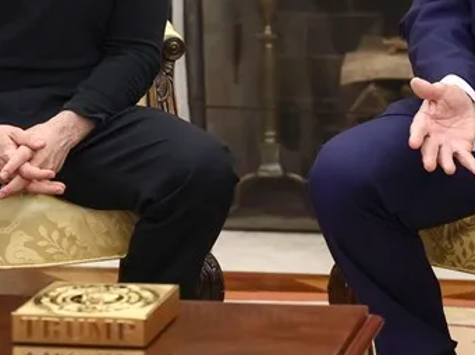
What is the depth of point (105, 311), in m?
2.004
